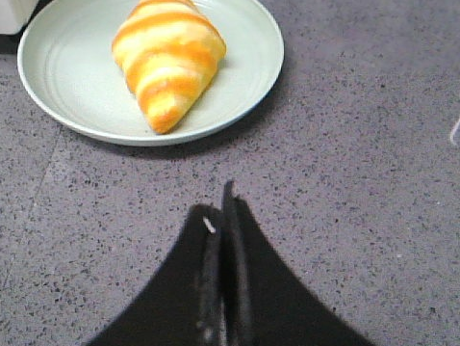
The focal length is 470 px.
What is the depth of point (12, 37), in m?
0.391
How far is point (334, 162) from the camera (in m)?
0.317
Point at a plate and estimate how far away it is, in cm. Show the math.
Pixel: (71, 75)
Edge pixels: (17, 58), (282, 58)
Apparent size = 282 - 17 = 265 px
Physical size ≈ 19.0 cm
Distance = focal length · physical size / apparent size = 470 · 19.0 / 265 = 33.7 cm
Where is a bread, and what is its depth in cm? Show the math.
Pixel: (167, 48)
Edge pixels: (128, 86), (208, 19)
Apparent size = √((208 - 128)² + (86 - 19)²) = 104 px
Physical size ≈ 7.5 cm
Distance = focal length · physical size / apparent size = 470 · 7.5 / 104 = 33.9 cm
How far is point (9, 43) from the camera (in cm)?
39.3
